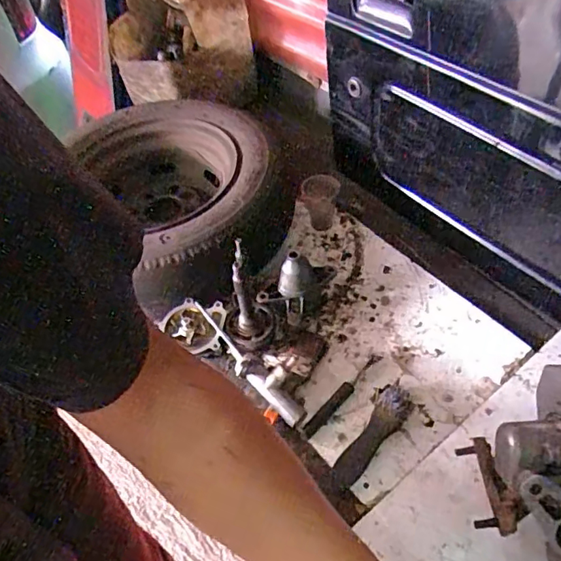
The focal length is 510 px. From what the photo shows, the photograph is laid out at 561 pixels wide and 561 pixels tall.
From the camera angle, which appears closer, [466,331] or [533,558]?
[533,558]

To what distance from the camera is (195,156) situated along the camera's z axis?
3.382 ft

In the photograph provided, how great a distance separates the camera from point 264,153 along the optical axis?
915 millimetres

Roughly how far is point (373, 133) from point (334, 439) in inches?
20.29

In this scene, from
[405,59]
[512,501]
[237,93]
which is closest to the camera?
[512,501]

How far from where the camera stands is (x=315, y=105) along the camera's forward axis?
115.4 centimetres

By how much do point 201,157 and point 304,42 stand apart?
0.32 meters

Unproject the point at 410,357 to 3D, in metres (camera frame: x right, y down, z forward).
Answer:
(0.201, 0.120, 0.783)

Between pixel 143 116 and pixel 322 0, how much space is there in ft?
1.39

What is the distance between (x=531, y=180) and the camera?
68.4 cm

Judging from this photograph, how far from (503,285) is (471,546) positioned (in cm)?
41.3

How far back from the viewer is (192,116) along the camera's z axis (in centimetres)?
100.8

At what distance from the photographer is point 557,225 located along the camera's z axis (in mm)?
697

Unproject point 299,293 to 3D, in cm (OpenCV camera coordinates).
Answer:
(3.0, 2.1, 80.1)

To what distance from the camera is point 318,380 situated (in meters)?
0.77

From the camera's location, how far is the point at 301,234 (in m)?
0.94

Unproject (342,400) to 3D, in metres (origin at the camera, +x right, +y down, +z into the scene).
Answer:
(0.092, 0.176, 0.745)

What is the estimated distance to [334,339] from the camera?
2.664 ft

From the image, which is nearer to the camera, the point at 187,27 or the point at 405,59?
the point at 405,59

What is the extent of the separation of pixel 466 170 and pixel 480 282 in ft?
0.70

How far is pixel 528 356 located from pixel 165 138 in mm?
796

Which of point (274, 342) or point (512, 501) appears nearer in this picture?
point (512, 501)

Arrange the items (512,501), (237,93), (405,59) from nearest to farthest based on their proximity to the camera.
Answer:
(512,501) → (405,59) → (237,93)
